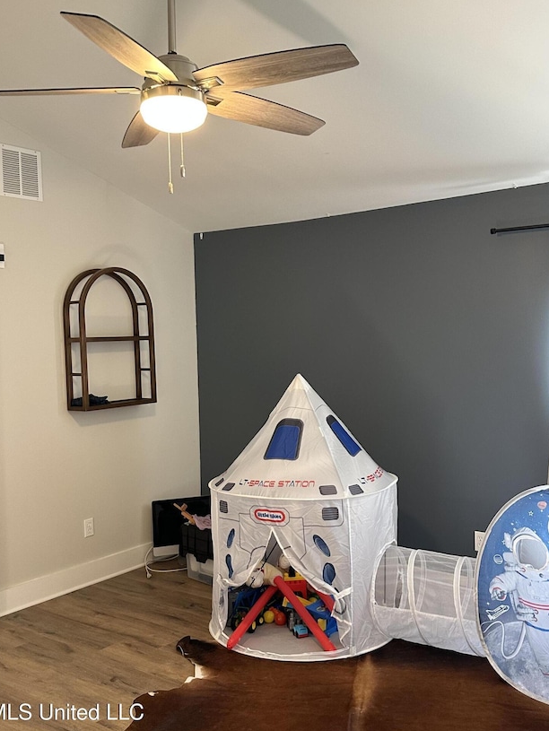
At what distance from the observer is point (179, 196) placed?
14.4 ft

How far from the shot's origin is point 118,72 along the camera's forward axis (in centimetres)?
315

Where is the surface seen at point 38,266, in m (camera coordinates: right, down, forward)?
(-1.32, -0.55, 3.98)

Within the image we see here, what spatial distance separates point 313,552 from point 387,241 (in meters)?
1.85

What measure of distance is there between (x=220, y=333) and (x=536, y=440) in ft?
7.25

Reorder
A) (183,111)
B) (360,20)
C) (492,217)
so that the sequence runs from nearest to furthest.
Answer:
(183,111), (360,20), (492,217)

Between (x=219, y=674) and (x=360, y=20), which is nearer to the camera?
(x=360, y=20)

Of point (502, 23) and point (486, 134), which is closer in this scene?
point (502, 23)

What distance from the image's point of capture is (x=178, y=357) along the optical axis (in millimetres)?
4886

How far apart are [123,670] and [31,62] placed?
8.93ft

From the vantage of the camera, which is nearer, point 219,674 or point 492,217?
point 219,674

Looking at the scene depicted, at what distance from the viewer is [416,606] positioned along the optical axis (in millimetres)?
3153

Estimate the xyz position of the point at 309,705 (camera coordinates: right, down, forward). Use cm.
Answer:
(14, 133, 280)

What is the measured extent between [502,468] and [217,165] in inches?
87.3

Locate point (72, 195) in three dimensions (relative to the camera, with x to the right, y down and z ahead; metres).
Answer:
(-1.18, -0.99, 4.16)

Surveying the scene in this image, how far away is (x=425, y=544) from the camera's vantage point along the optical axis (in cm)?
404

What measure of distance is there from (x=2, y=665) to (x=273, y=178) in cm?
277

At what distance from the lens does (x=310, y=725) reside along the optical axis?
2.67 metres

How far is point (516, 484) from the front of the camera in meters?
3.70

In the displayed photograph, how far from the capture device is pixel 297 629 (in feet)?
11.2

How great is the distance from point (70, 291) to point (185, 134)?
116 cm

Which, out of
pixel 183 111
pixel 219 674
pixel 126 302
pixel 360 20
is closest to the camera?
pixel 183 111

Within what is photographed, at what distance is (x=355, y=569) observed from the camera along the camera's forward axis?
125 inches
